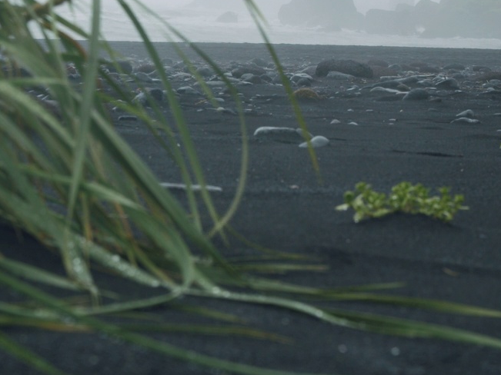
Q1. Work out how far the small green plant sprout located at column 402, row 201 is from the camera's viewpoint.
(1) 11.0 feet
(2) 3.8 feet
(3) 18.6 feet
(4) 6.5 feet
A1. (4)

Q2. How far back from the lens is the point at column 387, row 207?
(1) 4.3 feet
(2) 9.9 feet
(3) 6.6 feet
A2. (3)

